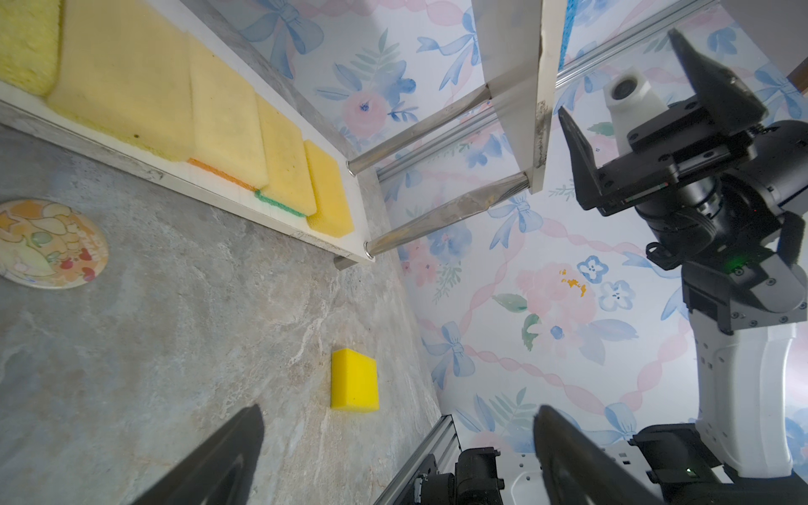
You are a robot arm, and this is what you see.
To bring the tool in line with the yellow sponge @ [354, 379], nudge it left.
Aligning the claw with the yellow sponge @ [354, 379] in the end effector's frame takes 0.056 meters left and 0.230 meters down.
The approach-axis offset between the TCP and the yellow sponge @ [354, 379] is 0.223 meters.
